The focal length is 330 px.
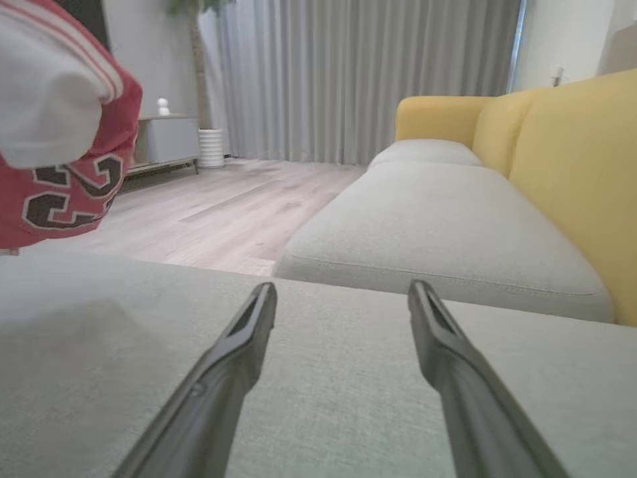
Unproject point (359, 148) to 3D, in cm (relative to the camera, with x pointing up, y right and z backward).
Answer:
(97.1, 44.2, -359.4)

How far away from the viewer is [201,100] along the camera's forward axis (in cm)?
325.4

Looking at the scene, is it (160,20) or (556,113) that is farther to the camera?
(160,20)

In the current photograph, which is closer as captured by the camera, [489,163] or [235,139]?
[489,163]

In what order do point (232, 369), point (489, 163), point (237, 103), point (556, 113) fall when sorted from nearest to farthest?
point (232, 369), point (556, 113), point (489, 163), point (237, 103)

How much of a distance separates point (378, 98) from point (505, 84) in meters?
1.184

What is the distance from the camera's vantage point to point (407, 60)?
126.18 inches

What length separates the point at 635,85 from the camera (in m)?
0.577

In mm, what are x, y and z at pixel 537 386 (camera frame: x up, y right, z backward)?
(-107, 159, -219)

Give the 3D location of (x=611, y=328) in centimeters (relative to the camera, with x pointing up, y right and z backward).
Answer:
(-9.0, 29.8, -30.3)

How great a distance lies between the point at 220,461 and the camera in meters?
0.061

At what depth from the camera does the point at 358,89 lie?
11.238 ft

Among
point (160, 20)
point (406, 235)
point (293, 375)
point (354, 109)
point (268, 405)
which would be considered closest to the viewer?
point (268, 405)

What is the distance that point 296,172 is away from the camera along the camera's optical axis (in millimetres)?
3160

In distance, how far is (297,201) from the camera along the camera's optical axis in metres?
2.173

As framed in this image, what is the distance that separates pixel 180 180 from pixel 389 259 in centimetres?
267.0

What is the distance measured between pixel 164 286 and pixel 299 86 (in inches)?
142.44

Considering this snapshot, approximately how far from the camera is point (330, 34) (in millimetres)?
3351

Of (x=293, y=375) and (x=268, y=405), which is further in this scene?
(x=293, y=375)

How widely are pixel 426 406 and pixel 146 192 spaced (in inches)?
104.24

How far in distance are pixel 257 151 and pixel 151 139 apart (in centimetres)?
153.2

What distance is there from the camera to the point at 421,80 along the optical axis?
3.221 metres

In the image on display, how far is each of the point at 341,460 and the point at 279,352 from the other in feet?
0.333
